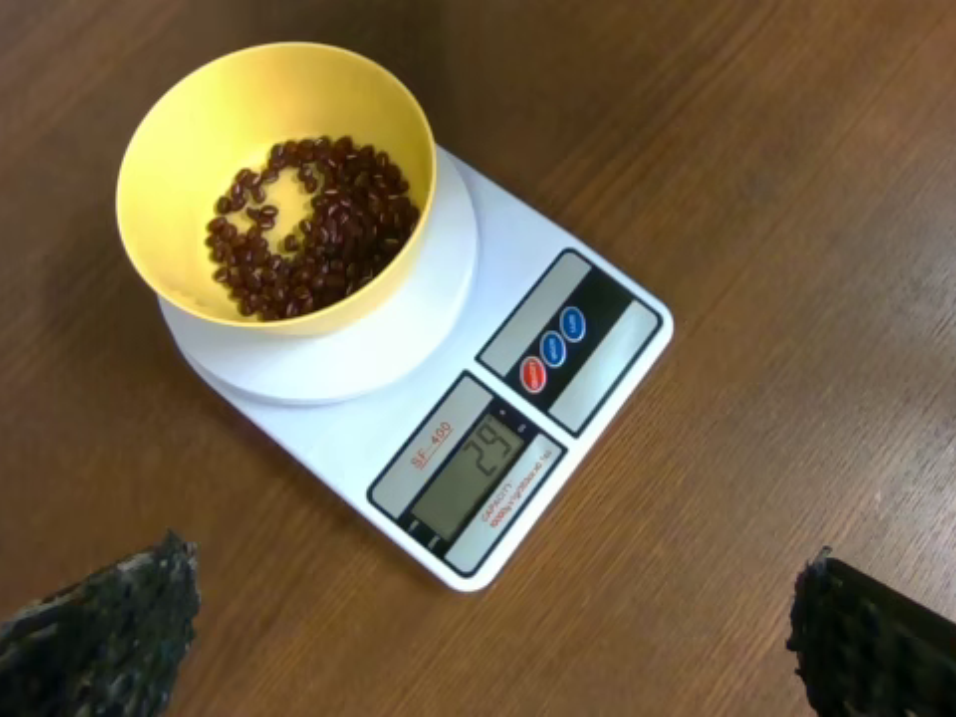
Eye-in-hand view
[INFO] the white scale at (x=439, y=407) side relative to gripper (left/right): left
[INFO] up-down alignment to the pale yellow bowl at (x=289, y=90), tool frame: 5.5 centimeters up
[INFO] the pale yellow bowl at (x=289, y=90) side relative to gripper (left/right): left
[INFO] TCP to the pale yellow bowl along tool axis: 22.0 centimeters
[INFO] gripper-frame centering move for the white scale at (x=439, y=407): 2.8 centimeters left; 6.7 centimeters down
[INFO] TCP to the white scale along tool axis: 16.8 centimeters
